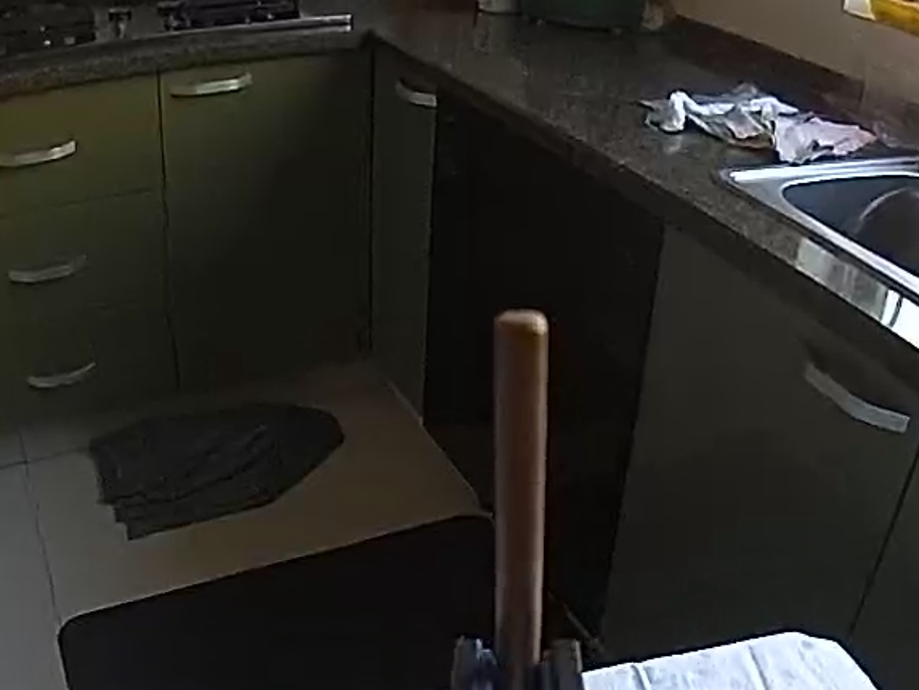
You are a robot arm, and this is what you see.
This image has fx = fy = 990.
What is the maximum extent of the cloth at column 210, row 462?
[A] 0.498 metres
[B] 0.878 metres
[A]
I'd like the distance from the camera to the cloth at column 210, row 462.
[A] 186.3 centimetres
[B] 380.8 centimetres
[A]
